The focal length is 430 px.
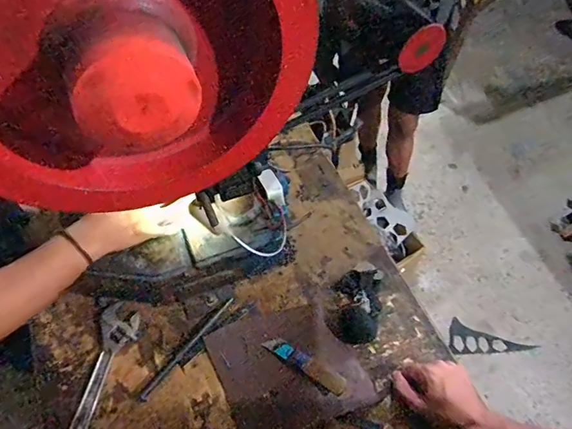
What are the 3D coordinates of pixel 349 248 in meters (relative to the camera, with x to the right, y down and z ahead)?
(0.114, 0.061, 0.761)

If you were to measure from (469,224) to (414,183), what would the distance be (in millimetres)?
272

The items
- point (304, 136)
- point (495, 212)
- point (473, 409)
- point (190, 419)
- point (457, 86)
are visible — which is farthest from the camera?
point (457, 86)

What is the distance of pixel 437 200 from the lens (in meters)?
1.752

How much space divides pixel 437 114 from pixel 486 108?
26.3 cm

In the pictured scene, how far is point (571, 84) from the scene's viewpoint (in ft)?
6.528

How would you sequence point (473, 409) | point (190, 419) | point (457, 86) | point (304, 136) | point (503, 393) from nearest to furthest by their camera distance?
point (473, 409) < point (190, 419) < point (304, 136) < point (503, 393) < point (457, 86)

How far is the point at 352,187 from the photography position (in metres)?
1.533

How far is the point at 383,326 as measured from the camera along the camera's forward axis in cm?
68.1

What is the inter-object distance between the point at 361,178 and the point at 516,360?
0.783 metres

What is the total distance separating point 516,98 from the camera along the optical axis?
81.86 inches

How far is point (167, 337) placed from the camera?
66.9cm

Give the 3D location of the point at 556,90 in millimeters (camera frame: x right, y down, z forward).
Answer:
(1278, -586, 2011)

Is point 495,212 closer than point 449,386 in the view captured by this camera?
No

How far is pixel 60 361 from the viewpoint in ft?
2.122

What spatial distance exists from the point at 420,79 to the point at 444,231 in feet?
2.124

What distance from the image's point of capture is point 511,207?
66.59 inches

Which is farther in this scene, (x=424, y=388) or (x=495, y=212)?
(x=495, y=212)

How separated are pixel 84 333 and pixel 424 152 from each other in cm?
154.0

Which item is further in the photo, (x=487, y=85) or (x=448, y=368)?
(x=487, y=85)

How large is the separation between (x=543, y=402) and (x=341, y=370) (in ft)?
3.391

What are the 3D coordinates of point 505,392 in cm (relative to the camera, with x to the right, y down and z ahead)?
(69.0, 55.8, 133.3)

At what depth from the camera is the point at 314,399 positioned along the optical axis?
24.02 inches
